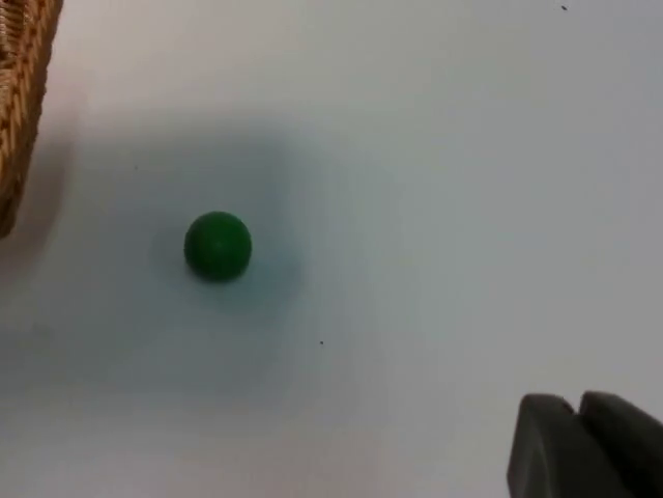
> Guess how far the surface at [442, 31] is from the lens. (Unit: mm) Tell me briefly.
The depth of the surface at [442, 31] is 539 mm.
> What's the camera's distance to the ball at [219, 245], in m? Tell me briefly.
Measured from the camera, the ball at [219, 245] is 0.395 m away.
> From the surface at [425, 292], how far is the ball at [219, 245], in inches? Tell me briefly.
The Euclidean distance from the surface at [425, 292] to the ball at [219, 245] measures 5.5 in.
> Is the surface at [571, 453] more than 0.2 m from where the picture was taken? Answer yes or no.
no
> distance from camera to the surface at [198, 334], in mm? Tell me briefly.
From the viewpoint of this photo, the surface at [198, 334] is 407 mm away.
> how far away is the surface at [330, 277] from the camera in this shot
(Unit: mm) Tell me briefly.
From the viewpoint of this photo, the surface at [330, 277] is 427 mm away.
